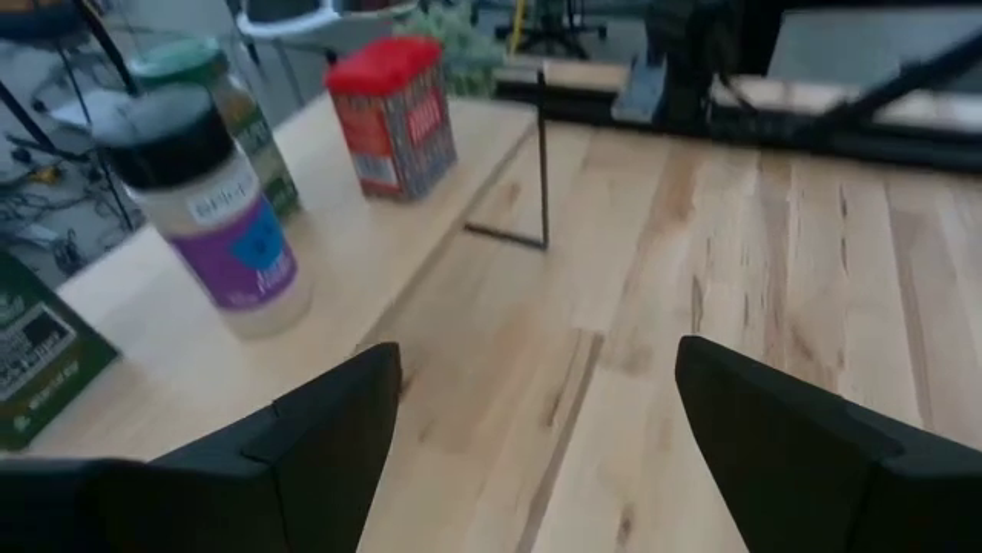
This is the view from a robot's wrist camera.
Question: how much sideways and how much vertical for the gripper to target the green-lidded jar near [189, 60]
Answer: 16.0 cm to the left and 7.5 cm up

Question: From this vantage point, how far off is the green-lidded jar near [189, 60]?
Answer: about 24.0 cm

